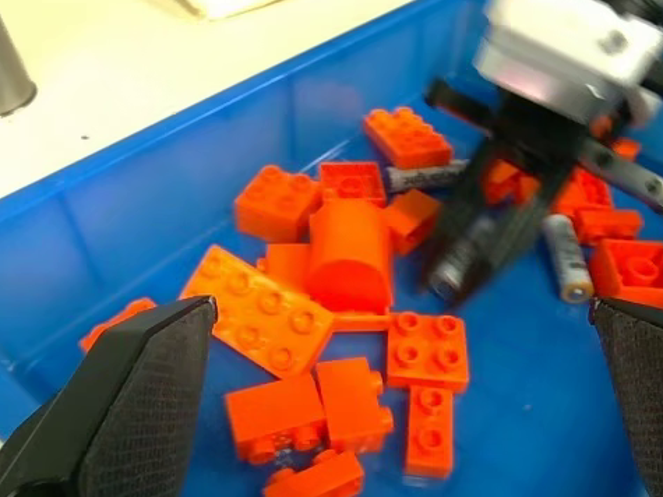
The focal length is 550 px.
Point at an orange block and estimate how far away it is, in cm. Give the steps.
Pixel: (268, 323)
Opposite edges: (235, 348), (276, 282)
Size in pixels = √((276 − 235)² + (348 − 282)²) = 78 px
True size ≈ 2.9 cm
Depth = focal length × true size / size in pixels = 550 × 2.9 / 78 = 20.4 cm
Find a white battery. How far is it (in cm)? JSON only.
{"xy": [572, 277], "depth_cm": 23.5}
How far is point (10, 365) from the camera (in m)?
0.196
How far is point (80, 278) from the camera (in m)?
0.208
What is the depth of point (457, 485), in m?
0.184
